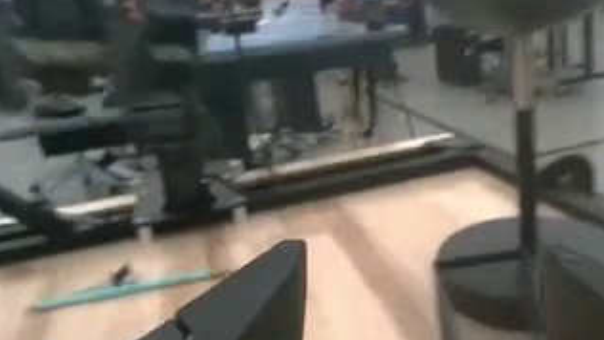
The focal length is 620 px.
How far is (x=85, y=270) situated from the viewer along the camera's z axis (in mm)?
660

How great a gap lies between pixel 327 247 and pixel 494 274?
0.289m

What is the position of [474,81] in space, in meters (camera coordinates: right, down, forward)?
(1.472, -0.751, 5.118)

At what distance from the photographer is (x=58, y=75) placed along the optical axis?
1.426 ft

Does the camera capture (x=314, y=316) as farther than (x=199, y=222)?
No

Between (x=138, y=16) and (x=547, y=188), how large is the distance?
452mm

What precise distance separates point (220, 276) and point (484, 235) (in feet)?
0.817

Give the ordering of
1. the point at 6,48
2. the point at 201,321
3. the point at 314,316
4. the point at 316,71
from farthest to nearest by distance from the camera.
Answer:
the point at 316,71
the point at 314,316
the point at 6,48
the point at 201,321

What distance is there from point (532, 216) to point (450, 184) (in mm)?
273

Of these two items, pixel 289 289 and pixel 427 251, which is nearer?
pixel 289 289

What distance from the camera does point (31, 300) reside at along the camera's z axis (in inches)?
24.02

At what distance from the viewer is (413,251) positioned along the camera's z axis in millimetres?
585

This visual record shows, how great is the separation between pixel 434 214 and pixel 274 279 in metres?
0.597

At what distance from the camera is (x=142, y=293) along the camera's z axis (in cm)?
59.1

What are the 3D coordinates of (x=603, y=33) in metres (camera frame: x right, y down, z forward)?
(2.399, -1.086, 4.682)

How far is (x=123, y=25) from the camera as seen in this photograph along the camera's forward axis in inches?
16.87

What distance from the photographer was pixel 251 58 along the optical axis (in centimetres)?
125.4

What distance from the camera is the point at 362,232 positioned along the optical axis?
2.132 ft

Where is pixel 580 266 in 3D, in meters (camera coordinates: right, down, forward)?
(0.042, 0.015, 0.090)

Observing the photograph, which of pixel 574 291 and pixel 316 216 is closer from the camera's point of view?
pixel 574 291

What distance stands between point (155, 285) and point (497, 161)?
43.1 cm

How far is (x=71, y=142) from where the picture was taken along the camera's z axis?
46.54 inches

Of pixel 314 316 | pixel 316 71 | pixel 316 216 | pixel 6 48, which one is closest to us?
pixel 6 48
